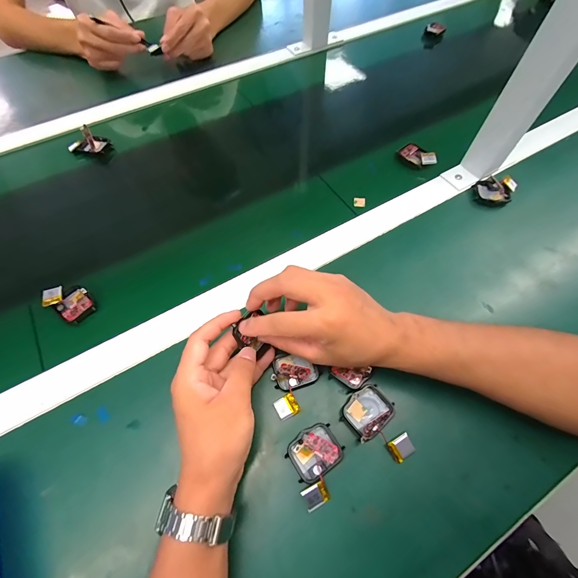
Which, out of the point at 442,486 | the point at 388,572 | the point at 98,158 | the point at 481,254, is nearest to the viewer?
the point at 388,572

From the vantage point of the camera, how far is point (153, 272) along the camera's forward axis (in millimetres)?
829

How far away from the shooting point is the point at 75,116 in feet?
1.79

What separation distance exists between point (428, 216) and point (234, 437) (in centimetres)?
34.2

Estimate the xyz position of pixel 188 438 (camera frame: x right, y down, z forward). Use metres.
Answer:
(-0.074, 0.111, 0.224)

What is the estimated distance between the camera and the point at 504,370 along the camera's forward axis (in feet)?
0.84

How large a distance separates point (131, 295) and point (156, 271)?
0.295 feet

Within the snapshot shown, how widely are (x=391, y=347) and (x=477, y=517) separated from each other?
0.16m

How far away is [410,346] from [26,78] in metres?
0.80

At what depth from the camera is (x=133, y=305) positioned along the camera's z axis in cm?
80.0

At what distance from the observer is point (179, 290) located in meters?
0.84

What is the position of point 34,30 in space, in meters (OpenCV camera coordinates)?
(-0.496, -0.503, 0.593)

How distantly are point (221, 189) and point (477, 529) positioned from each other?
3.256 feet

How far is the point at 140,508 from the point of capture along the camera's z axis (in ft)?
0.86

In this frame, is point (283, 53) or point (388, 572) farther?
point (283, 53)

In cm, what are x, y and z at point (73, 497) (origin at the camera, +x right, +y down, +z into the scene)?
(-18.8, 18.2, 26.5)

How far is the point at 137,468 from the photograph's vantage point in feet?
0.91

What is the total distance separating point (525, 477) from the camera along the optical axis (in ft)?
0.89

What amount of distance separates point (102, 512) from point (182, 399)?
13.5cm

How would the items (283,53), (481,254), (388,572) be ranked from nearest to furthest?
(388,572) → (481,254) → (283,53)

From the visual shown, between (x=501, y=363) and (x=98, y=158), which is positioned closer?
(x=501, y=363)

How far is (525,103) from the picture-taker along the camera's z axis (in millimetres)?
366

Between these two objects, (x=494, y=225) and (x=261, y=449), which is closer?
(x=261, y=449)
